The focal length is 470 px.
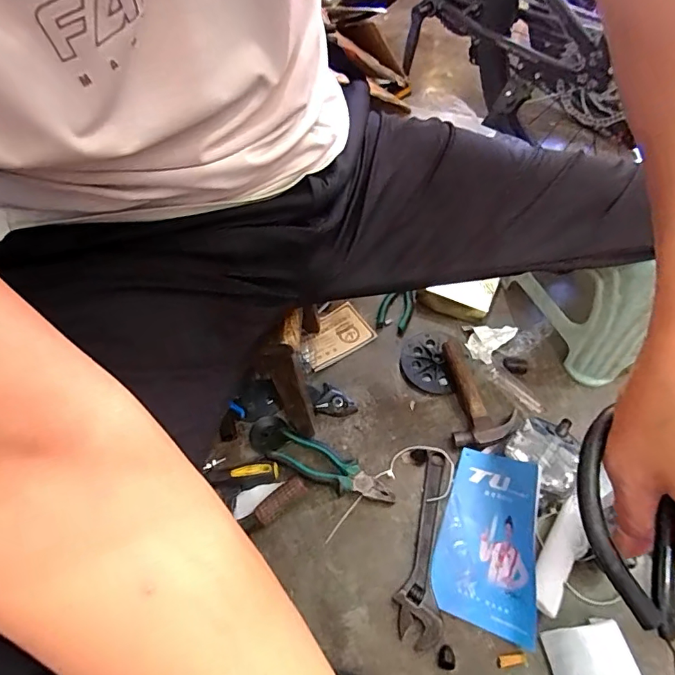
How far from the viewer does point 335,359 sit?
792mm

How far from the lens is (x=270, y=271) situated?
0.374 m

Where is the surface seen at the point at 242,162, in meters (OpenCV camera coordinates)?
(-0.063, -0.116, 0.310)

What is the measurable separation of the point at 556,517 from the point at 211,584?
558 mm

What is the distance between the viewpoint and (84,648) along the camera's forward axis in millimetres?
178

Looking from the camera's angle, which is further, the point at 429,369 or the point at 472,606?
the point at 429,369

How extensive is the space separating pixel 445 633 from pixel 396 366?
0.378m

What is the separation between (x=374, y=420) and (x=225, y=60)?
560mm

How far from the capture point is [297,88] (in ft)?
1.064

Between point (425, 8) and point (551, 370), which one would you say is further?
point (425, 8)

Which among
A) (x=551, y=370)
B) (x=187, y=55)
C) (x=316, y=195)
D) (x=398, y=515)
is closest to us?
(x=187, y=55)

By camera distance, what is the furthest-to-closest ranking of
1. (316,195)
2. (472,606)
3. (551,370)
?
(551,370) → (472,606) → (316,195)

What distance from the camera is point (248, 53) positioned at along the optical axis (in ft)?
0.861

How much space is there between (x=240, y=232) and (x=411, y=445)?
44.5 centimetres

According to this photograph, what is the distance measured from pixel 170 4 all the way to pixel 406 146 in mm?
299

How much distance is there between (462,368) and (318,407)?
0.234 meters

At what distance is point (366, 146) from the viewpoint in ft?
1.538

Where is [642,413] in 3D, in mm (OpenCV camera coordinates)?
(130, 32, 199)

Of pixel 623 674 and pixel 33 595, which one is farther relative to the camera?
pixel 623 674

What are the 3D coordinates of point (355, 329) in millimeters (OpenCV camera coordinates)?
(31, -14, 822)

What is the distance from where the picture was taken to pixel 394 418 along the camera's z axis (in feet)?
2.391

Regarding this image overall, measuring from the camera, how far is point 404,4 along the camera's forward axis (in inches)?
58.02

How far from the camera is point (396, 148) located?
480mm
